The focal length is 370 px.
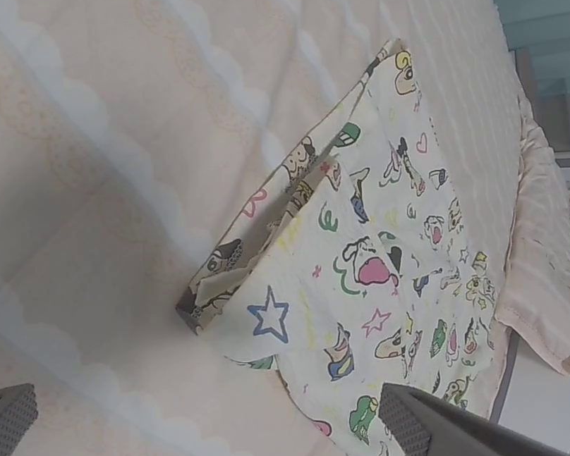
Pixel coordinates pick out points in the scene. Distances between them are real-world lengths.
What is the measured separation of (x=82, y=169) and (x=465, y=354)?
0.608 meters

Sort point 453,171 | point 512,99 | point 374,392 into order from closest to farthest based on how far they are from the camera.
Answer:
point 374,392 < point 453,171 < point 512,99

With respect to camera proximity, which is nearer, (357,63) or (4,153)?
(4,153)

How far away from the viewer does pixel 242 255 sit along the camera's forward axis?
0.611 ft

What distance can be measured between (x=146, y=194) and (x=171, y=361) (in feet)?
0.261

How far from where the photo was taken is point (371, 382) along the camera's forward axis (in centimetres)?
30.3

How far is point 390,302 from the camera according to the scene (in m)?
0.259

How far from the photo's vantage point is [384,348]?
292mm

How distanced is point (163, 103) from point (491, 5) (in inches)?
46.65

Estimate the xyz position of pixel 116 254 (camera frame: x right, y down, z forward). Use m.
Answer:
(-0.068, 0.011, 0.139)

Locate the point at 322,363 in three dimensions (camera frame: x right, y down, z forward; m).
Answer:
(0.025, 0.084, 0.223)

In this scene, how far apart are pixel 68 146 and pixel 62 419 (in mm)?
112

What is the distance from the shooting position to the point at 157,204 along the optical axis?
6.01 inches

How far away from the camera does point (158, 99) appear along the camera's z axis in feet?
0.495

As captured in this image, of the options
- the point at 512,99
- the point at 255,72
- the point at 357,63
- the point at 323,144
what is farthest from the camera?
the point at 512,99

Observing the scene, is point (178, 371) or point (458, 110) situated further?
point (458, 110)

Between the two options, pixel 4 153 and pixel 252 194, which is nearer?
pixel 4 153

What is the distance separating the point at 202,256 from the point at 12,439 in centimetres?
11.6

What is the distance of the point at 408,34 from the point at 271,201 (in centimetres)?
29.4

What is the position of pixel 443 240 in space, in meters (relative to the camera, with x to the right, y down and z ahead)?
(0.187, 0.015, 0.427)

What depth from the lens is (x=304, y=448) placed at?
0.817 ft

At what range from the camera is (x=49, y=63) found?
0.369 ft

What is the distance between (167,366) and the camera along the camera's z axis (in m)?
0.159
